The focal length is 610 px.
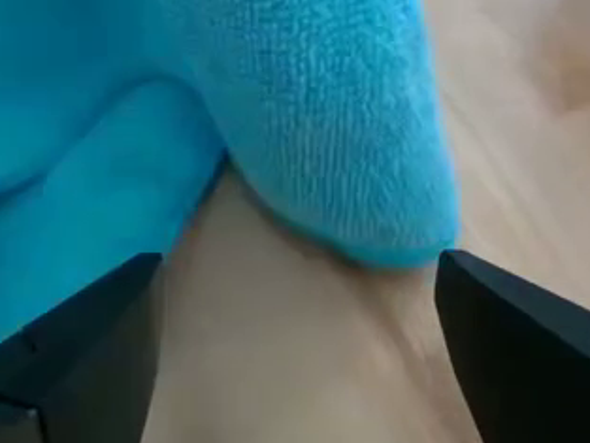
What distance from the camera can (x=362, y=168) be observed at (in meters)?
0.125

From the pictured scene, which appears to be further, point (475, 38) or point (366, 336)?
point (475, 38)

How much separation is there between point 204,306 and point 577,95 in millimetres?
133

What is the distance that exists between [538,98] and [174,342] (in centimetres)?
13.2

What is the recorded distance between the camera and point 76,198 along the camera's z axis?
0.156 m

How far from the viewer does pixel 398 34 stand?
0.360 ft

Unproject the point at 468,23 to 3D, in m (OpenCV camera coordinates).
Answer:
(0.061, -0.070, 0.215)

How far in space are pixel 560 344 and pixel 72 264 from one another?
11.1 cm

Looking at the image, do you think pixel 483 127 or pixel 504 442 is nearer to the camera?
pixel 504 442

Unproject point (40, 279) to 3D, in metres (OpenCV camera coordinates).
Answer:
(-0.061, 0.014, 0.144)

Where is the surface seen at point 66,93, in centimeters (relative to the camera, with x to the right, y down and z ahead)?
(-6.2, -3.5, 16.1)

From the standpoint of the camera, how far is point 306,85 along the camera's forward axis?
4.40 inches

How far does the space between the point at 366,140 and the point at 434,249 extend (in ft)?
0.130

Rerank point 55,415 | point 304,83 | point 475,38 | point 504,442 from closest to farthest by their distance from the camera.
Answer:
point 55,415, point 504,442, point 304,83, point 475,38

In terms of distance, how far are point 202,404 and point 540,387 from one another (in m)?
0.077

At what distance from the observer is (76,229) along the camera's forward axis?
0.497 ft

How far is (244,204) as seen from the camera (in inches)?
6.54

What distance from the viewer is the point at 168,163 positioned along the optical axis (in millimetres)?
163

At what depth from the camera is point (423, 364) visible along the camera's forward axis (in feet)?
0.464

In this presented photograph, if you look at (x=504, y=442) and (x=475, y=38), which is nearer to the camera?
(x=504, y=442)

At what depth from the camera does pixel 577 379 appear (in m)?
0.072

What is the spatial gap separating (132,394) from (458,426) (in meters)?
0.076

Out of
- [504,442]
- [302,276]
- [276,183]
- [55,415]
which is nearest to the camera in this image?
[55,415]
